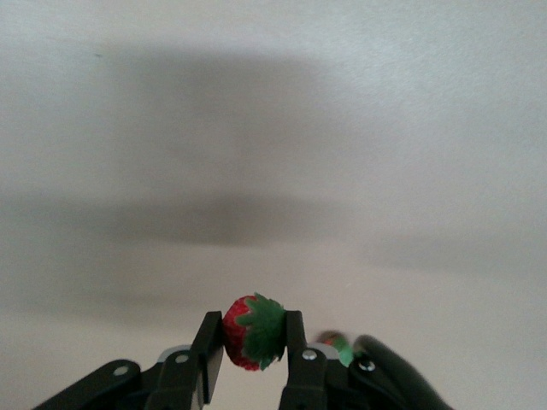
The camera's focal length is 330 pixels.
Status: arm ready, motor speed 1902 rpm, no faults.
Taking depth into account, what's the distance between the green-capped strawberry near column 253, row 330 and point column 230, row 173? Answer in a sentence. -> The green-capped strawberry near column 253, row 330 and point column 230, row 173 are 14 cm apart.
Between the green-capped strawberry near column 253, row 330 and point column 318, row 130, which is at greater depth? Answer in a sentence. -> Comparing how far the green-capped strawberry near column 253, row 330 and point column 318, row 130 are from the camera, the farther is point column 318, row 130.
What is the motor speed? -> 1902 rpm.
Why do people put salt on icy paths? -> Salt lowers the freezing point of water, which helps the ice melt.
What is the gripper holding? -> It's holding a red strawberry with green leaves between its fingers.
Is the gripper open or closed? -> Partly open, closed on an object.
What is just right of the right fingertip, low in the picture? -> It's a partly hidden red and green object that looks like a strawberry.
